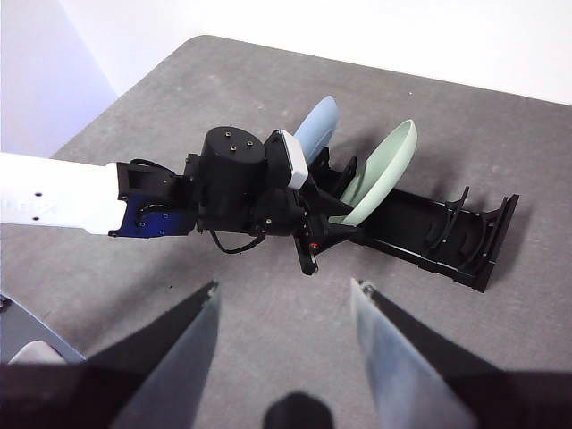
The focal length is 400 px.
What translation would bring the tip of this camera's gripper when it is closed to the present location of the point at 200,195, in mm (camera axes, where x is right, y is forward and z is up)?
(-93, 271, 44)

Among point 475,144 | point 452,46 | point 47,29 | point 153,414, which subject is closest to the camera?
point 153,414

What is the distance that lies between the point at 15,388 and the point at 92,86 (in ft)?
5.14

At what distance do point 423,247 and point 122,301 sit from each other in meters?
0.48

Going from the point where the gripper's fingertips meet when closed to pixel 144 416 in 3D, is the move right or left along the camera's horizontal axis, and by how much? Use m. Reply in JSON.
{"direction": "left", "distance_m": 0.027}

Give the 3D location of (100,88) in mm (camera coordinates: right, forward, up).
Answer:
(-678, 1427, 438)

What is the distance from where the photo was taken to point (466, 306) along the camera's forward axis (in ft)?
1.81

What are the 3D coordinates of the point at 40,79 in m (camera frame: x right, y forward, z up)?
(-0.789, 1.263, 0.417)

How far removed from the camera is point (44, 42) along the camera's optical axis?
1.23 m

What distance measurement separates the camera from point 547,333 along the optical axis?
1.679ft

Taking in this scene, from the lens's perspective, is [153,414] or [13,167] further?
[13,167]

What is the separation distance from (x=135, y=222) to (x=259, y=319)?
0.26m

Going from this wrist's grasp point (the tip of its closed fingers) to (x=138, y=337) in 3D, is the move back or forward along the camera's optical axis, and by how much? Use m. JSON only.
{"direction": "back", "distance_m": 0.044}

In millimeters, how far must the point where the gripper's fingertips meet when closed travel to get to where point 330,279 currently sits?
486

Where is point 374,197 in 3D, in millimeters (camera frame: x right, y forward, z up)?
(101, 505, 20)

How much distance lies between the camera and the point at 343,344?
548 millimetres

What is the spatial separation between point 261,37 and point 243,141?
28.72 inches

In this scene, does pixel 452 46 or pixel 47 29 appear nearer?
pixel 452 46

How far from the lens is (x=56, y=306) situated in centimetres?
66.4

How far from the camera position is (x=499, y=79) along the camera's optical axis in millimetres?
769

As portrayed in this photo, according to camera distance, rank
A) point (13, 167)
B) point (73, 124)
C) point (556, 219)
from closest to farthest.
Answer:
point (13, 167) < point (556, 219) < point (73, 124)

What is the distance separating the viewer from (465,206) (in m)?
0.64

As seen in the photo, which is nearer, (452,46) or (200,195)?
(200,195)

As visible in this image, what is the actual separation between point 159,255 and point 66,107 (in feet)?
3.13

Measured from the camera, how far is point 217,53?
3.426 feet

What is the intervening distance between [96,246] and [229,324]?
1.013ft

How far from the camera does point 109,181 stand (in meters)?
0.38
